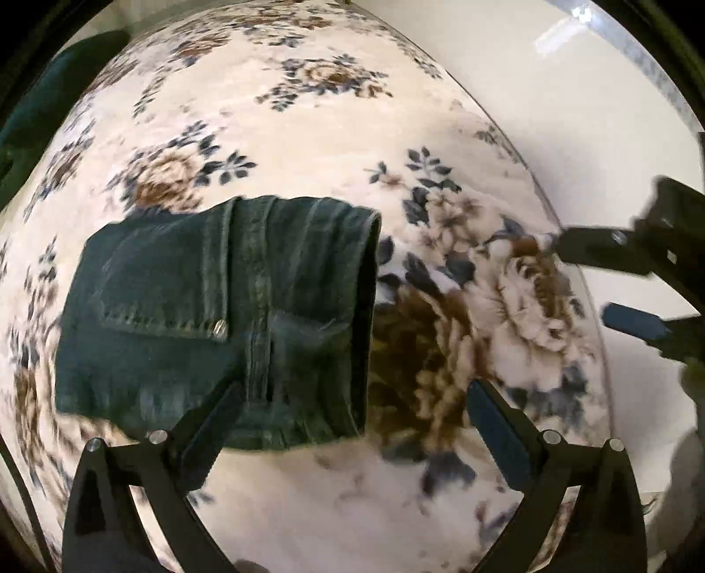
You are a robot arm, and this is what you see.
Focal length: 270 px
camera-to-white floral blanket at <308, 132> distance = 0.283 m
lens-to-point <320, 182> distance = 0.261 m
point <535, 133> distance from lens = 0.316 m
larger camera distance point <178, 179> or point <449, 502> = point <178, 179>
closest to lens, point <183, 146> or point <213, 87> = point <183, 146>
